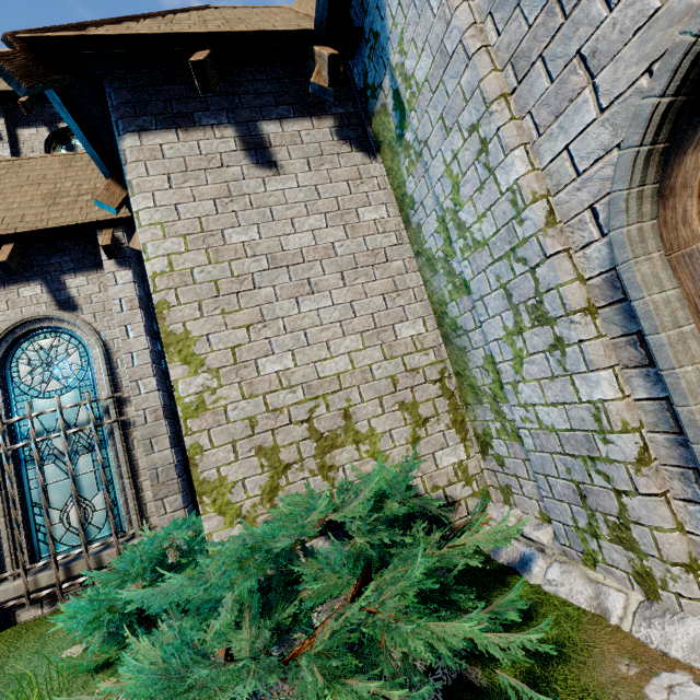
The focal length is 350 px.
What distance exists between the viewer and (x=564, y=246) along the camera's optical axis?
2.15 meters

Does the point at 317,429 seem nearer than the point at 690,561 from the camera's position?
No

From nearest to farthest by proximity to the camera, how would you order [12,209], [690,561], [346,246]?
[690,561] < [346,246] < [12,209]

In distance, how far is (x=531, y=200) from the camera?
2.23 metres

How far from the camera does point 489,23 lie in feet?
7.61

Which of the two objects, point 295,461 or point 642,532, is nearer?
point 642,532

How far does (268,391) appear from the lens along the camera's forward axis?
3682mm

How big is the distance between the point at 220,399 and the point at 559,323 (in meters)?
3.05

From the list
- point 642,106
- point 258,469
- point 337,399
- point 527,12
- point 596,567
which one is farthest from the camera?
point 337,399

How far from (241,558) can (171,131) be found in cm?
444

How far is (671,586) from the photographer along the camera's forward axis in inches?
78.2

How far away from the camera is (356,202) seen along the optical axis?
4.32m

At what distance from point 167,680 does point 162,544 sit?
2.52 meters

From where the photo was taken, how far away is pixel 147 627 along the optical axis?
3.43 metres

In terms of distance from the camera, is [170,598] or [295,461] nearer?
[170,598]

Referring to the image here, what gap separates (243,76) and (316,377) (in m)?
3.86

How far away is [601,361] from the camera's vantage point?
2070 millimetres

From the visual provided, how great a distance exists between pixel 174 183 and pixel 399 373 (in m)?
3.31

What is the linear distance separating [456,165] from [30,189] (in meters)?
8.43

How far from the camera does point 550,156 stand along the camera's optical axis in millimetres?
2145

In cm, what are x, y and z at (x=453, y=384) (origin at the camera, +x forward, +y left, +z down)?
(408, -121, 40)

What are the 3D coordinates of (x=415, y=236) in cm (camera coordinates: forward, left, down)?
(415, -77, -134)

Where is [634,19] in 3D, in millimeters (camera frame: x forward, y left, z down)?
(1587, -1292, -1500)
